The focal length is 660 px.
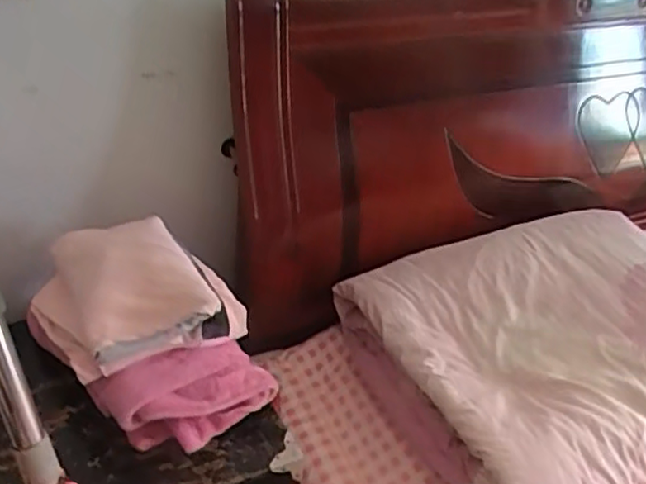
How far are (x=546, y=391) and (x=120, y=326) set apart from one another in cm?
64.3

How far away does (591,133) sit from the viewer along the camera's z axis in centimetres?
174.6

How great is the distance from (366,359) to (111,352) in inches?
20.38

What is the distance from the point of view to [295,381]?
1198 mm

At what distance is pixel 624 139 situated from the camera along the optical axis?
1792 mm

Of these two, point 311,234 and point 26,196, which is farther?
point 311,234

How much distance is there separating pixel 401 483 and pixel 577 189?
0.909 metres

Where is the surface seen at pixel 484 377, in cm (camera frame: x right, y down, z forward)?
(25.7, 21.5, 104.4)

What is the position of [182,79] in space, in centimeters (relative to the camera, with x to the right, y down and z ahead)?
(-24.8, -28.7, 116.1)

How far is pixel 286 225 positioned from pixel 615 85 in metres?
0.944

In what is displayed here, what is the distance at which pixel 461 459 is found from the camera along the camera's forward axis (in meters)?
0.995

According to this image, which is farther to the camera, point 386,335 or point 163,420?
point 386,335

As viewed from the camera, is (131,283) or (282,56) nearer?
(131,283)

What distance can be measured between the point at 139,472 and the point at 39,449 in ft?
1.124

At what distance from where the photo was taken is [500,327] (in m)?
1.121

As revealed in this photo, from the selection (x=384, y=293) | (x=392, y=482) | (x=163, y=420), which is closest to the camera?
(x=163, y=420)

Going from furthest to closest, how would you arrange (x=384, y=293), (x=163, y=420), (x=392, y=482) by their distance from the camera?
(x=384, y=293)
(x=392, y=482)
(x=163, y=420)

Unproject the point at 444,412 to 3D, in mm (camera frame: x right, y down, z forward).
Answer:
(185, 261, 1004)

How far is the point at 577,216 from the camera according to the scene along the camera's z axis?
1.410 metres

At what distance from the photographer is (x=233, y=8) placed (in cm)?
104.6

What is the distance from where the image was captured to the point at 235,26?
1.043 metres

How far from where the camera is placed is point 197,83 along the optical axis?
114.6 cm

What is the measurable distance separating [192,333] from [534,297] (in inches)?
23.80
